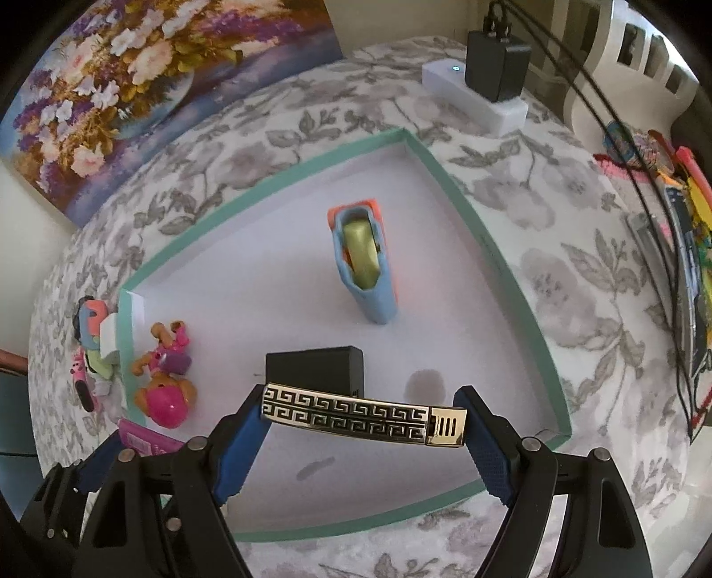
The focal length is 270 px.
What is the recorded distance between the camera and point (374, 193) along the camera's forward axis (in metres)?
0.188

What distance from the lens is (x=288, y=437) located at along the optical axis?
159 mm

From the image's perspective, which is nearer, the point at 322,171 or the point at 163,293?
the point at 322,171

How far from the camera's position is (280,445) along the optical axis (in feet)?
0.520

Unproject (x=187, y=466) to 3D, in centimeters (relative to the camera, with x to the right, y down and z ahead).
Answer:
(-5.0, 4.5, 5.8)

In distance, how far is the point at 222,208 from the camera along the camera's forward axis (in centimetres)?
17.8

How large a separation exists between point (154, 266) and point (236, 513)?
21.9 centimetres

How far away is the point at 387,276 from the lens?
4.24 inches

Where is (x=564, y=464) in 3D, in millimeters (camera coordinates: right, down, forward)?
(64, 48, 58)

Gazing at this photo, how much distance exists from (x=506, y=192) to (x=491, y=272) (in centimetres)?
7.9

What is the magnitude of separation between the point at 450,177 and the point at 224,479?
0.187 metres

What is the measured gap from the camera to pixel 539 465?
0.058m

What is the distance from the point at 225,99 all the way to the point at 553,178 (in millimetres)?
420

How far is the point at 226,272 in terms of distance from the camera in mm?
195

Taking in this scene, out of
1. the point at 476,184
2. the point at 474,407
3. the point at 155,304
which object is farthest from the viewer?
the point at 155,304

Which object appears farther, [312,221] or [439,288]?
[312,221]

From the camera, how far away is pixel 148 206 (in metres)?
0.252

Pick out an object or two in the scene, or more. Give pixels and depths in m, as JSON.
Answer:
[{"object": "white tray floor", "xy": [310, 275], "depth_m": 0.181}]
